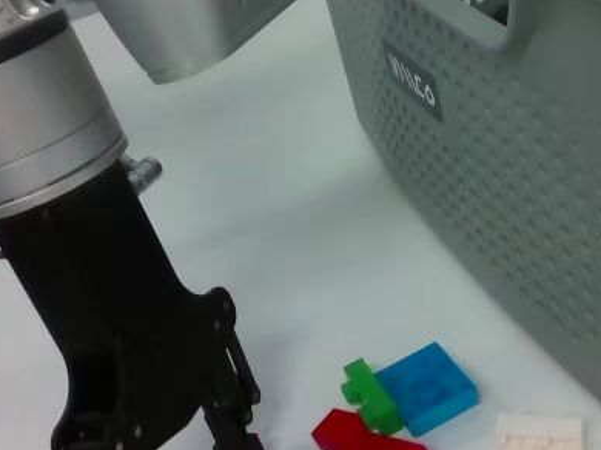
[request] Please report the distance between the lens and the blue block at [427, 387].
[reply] approximately 37.6 centimetres
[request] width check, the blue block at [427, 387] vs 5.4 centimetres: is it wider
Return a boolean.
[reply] false
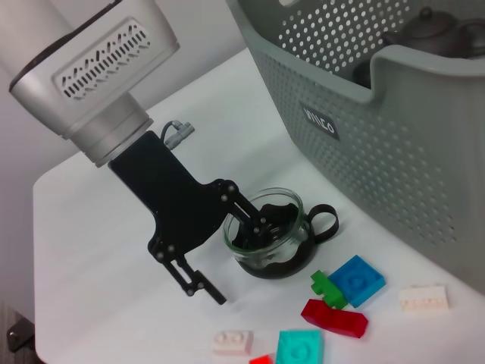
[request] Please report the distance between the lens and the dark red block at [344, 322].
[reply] approximately 33.1 centimetres
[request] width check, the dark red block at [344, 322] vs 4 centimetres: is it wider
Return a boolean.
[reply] false
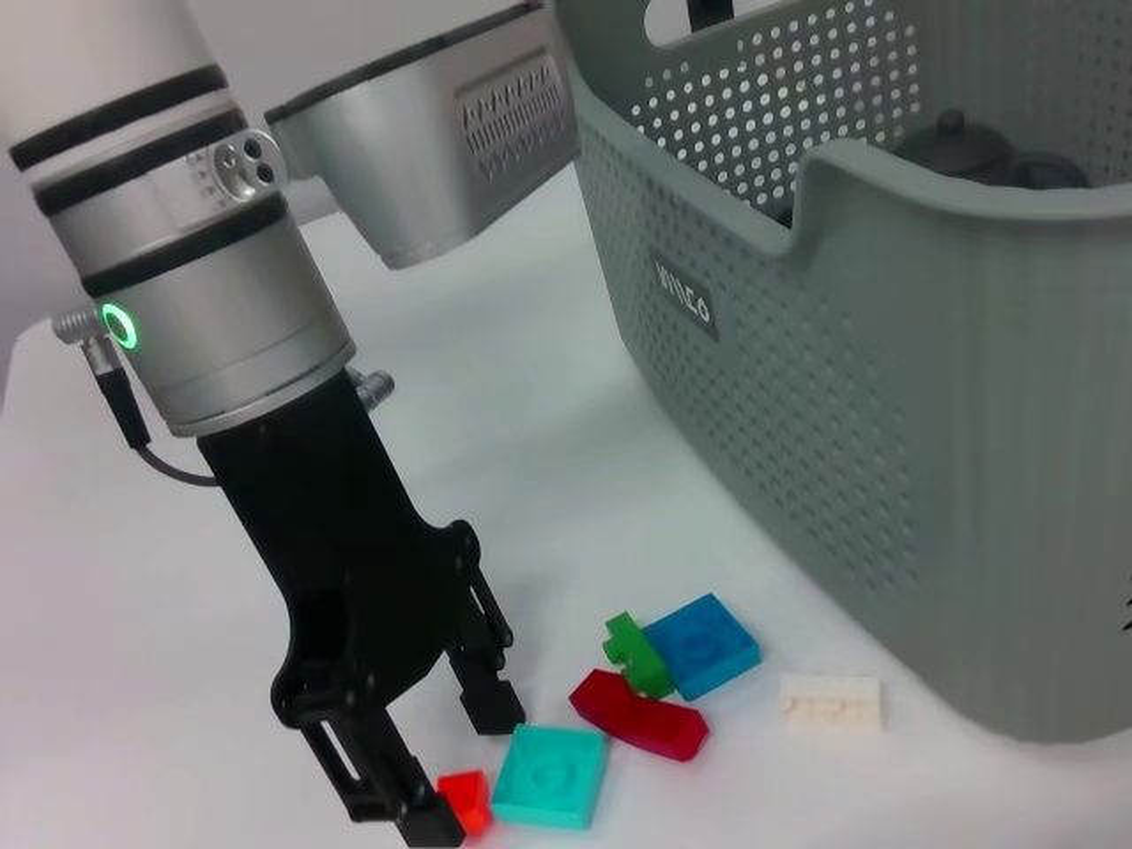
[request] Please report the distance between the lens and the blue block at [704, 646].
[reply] approximately 37.6 centimetres
